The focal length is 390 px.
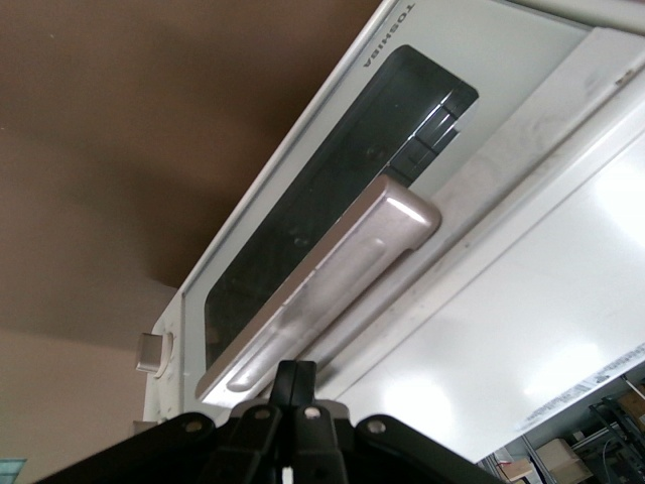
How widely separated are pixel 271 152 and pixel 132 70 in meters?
0.110

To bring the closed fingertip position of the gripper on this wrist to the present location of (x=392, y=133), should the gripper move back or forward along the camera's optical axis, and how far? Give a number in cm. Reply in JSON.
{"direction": "forward", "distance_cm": 4.1}

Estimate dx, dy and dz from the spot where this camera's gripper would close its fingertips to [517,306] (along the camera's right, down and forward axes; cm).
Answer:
(8.6, -2.8, 0.0)

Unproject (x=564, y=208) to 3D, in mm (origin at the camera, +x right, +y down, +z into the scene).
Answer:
(76, -11, 124)

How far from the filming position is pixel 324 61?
0.275 meters

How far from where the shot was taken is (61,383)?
1.392ft

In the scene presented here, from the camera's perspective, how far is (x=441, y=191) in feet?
0.475

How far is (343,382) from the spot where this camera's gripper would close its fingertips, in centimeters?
1.8

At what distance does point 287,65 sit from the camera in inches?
10.62

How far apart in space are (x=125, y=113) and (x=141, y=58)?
39 millimetres

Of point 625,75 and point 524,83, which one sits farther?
point 524,83

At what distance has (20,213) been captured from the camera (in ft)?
0.936

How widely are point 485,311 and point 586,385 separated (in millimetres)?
143

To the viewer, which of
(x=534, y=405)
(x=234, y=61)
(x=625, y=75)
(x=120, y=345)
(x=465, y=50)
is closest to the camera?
(x=625, y=75)

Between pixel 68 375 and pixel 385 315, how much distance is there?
0.424m

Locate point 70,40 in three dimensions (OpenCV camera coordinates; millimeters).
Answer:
(-151, -119, 226)

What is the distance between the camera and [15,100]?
23.8 centimetres

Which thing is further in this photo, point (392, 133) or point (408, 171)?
point (392, 133)

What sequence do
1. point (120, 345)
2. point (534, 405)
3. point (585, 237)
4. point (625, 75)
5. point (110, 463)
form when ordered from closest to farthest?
1. point (110, 463)
2. point (625, 75)
3. point (585, 237)
4. point (534, 405)
5. point (120, 345)

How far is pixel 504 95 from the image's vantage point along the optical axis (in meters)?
0.143

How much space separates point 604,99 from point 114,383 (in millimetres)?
513

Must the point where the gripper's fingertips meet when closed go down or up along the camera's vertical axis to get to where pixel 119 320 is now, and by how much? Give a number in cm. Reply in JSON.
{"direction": "down", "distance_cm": 2.4}

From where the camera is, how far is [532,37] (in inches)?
5.67

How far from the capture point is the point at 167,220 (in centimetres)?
32.4

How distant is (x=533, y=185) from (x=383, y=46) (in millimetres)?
151

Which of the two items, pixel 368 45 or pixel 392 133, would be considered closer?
pixel 392 133

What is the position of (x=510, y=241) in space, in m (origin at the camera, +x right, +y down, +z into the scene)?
(0.061, 0.000, 0.129)
